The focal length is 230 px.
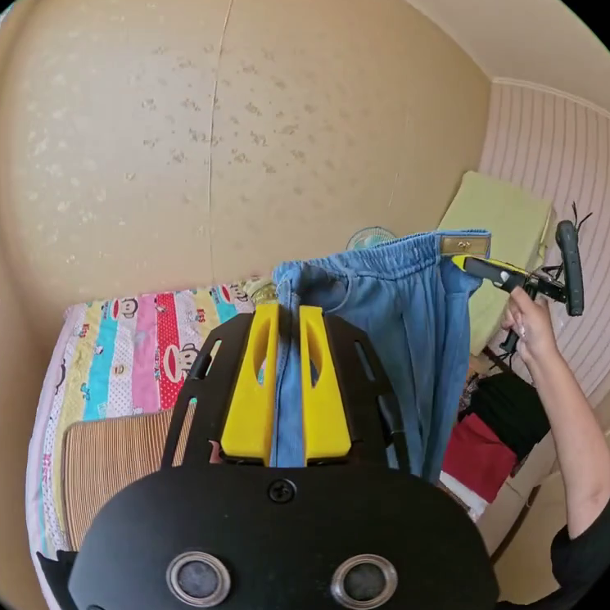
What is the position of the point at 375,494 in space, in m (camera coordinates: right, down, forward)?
(0.018, 0.047, 0.044)

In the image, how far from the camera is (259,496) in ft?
0.141

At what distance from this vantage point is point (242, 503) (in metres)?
0.041

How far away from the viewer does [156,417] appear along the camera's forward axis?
0.600m

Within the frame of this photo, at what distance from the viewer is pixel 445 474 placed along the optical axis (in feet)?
1.854

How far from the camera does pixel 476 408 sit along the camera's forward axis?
65.5 centimetres

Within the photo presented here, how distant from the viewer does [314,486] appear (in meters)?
0.046

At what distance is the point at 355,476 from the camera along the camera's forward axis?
0.049 m

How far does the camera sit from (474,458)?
1.783 ft

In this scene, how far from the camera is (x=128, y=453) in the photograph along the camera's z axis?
48.0 centimetres

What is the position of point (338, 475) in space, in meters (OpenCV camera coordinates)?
(0.009, 0.043, 0.049)
